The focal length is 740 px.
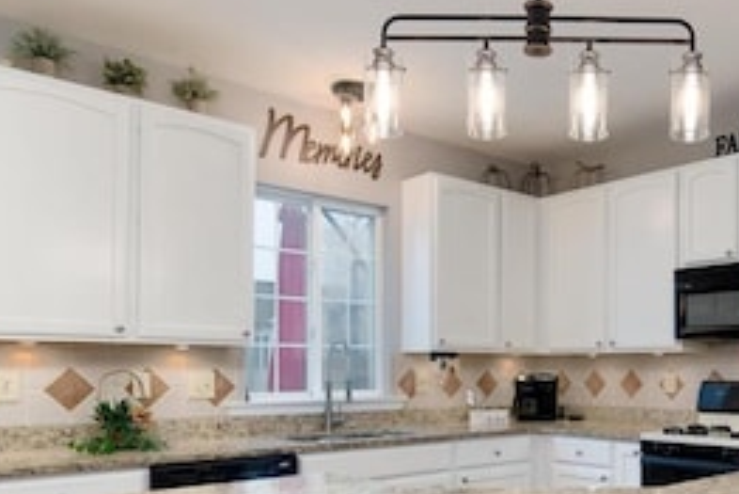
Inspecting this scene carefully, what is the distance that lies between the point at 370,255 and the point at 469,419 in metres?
1.15

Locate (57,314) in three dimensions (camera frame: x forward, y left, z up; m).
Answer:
(3.29, 1.17, -0.31)

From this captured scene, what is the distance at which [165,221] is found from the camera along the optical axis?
3589 mm

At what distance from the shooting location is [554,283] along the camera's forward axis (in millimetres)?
4596

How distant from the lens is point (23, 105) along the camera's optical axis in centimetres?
335

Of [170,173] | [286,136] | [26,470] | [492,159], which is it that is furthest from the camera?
[492,159]

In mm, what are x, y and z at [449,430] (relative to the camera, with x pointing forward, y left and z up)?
(4083, -459, -1036)

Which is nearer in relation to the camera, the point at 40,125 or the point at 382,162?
the point at 40,125

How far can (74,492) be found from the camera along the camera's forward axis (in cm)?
296

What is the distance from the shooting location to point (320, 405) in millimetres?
4209

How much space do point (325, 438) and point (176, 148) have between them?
146 cm

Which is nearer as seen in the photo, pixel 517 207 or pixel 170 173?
pixel 170 173

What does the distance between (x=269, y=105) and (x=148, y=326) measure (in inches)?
55.8

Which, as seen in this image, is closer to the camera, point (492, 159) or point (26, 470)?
point (26, 470)

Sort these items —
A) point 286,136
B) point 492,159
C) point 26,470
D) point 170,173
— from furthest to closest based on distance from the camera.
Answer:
point 492,159 > point 286,136 > point 170,173 > point 26,470

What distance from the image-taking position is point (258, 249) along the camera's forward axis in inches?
166

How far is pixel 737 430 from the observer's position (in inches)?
137

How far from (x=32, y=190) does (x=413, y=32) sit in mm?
1603

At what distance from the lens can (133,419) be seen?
3.59m

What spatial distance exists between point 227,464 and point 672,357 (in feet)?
8.55

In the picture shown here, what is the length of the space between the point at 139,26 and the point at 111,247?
95 cm

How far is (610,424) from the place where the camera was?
435cm

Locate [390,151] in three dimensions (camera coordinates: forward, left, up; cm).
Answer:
(465, -18, 54)
